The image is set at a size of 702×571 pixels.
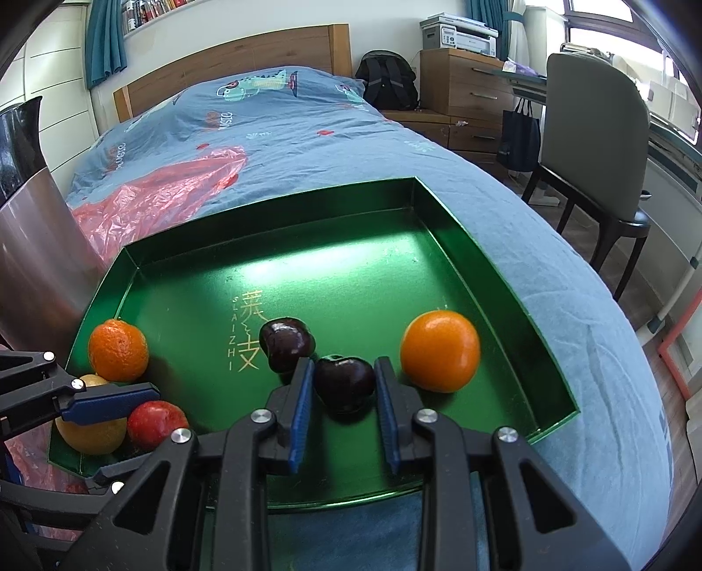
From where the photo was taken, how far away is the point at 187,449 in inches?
2.38

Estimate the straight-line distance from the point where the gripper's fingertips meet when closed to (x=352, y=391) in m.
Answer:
0.020

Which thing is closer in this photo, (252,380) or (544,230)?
(252,380)

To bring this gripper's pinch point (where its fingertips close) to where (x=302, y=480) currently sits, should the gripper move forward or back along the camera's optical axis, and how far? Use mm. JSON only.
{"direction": "back", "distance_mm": 29}

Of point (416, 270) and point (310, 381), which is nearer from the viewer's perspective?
point (310, 381)

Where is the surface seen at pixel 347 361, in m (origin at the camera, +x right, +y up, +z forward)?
(0.002, -0.029, 0.116)

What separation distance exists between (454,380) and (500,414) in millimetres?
38

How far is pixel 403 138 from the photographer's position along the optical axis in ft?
1.615

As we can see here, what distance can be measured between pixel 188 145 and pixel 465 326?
3.082 ft

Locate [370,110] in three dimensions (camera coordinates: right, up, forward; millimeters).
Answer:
(116, 756, 916)

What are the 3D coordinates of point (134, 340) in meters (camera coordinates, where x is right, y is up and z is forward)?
(-0.129, -0.028, 0.129)

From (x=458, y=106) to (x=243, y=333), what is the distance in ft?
5.222

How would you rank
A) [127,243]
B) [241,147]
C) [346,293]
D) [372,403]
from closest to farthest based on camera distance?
1. [372,403]
2. [346,293]
3. [127,243]
4. [241,147]

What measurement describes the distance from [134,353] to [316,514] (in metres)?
0.135

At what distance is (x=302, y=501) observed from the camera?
0.304 feet

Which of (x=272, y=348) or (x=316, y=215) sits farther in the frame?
(x=316, y=215)

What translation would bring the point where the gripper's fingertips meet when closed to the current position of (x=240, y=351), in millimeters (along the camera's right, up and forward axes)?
(-62, 3, 23)

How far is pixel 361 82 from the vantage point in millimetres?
1157

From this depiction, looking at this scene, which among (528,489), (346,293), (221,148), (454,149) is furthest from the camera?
(454,149)

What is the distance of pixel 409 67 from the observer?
114.6cm

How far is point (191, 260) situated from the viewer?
222 mm

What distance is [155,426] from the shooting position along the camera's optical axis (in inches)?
3.55

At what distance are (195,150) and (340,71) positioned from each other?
1.159 metres

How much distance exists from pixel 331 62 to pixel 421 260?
1636 mm

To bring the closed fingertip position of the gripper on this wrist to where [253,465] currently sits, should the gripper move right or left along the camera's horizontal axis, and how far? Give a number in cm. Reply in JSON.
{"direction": "left", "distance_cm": 2.5}

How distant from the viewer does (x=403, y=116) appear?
1177 mm

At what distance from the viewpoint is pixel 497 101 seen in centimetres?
107.6
